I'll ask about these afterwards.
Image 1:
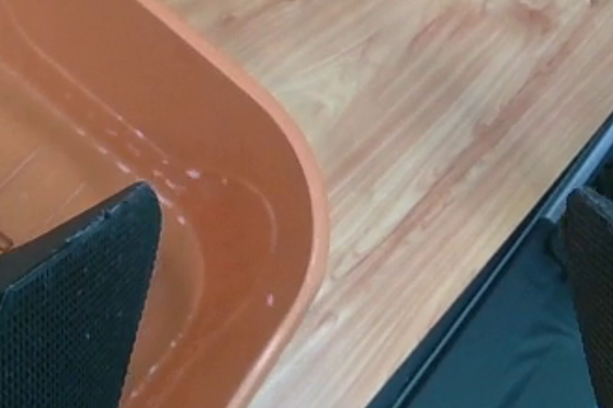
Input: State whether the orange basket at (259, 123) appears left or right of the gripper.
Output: left
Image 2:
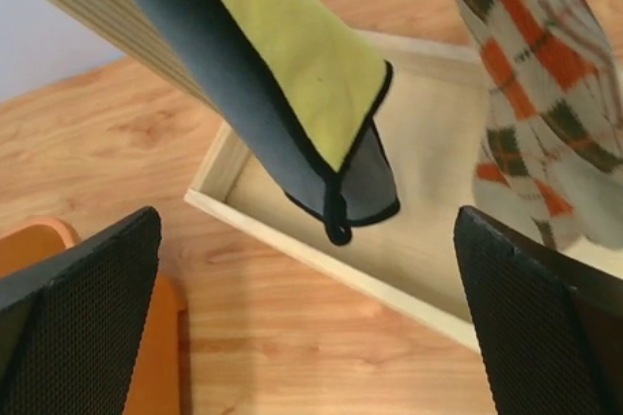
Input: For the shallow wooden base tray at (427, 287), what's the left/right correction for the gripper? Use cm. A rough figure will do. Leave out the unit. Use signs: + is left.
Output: -10
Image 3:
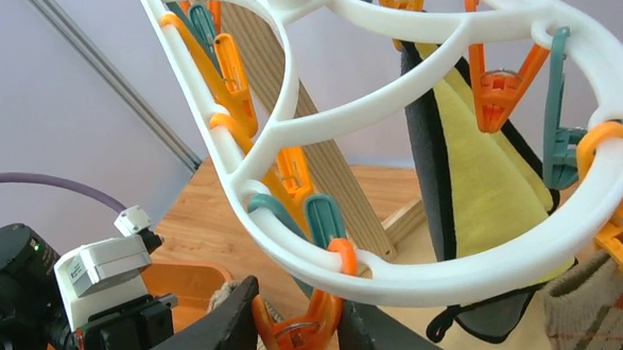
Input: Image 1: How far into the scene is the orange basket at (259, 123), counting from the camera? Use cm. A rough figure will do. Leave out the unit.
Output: 33
